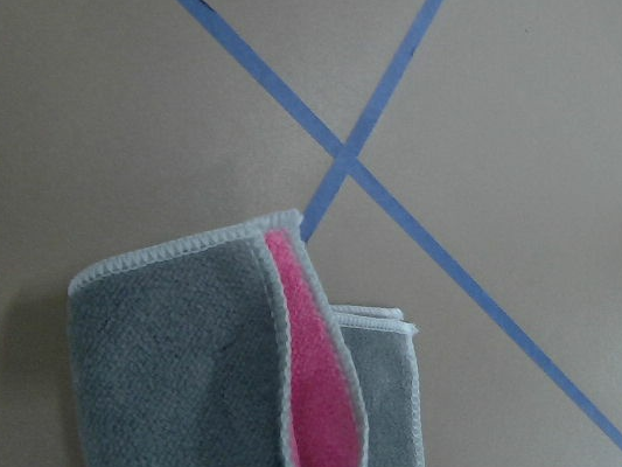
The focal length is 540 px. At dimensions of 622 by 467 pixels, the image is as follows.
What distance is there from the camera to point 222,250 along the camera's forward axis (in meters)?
0.205

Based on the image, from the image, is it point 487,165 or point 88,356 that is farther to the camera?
point 487,165

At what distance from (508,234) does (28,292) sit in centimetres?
26.9

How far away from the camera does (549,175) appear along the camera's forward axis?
14.61 inches

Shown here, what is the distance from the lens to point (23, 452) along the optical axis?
170 mm

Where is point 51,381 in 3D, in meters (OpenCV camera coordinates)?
(-0.085, 0.049, 0.178)

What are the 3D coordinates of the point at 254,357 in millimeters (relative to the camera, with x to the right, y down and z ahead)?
(-21, 46, 199)

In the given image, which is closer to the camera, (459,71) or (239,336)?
(239,336)

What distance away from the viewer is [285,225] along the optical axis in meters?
0.226

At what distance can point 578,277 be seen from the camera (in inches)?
14.99

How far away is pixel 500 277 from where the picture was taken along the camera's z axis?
1.078 ft

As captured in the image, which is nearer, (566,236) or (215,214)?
(215,214)

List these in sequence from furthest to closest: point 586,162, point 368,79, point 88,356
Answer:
point 586,162
point 368,79
point 88,356

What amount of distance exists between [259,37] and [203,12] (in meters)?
0.027

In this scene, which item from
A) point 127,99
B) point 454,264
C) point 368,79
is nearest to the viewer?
point 127,99

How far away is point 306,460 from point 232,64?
0.535 feet

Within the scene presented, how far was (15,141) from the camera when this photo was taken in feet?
0.596

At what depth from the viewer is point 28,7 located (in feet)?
0.622

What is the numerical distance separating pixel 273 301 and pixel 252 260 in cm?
1.7

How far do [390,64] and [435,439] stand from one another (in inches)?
7.90

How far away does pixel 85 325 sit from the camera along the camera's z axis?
0.185 metres

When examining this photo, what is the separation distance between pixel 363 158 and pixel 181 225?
0.346 feet

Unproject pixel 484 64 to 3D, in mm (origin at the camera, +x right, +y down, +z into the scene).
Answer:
(109, -106, 341)
